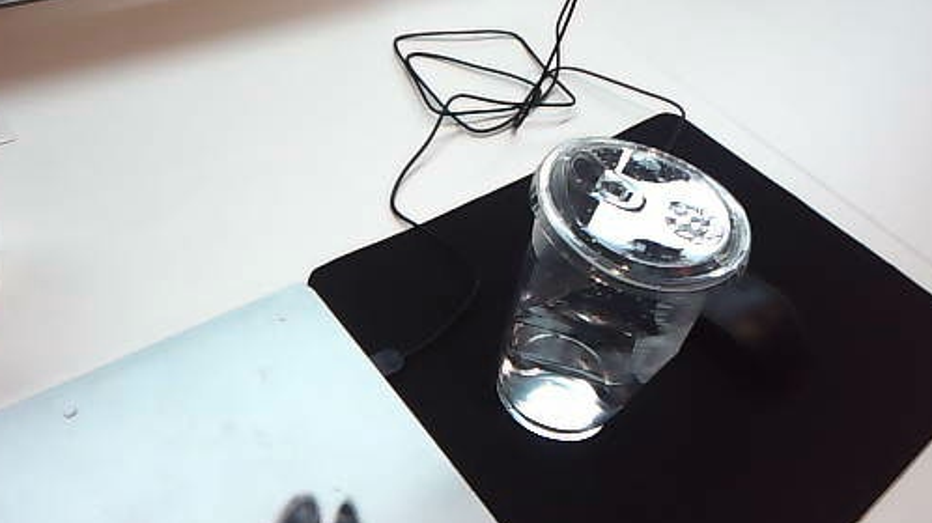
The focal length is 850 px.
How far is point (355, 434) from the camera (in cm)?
41.7
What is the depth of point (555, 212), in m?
0.36
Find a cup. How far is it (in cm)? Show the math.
Pixel: (639, 232)
Edges: (521, 277), (699, 309)
Apparent span = √((699 - 521)² + (309 - 277)²) = 181 px
Actual span ≈ 7.8 cm
Depth = focal length × actual span / apparent span = 850 × 7.8 / 181 = 36.6 cm
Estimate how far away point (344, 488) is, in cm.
39.5
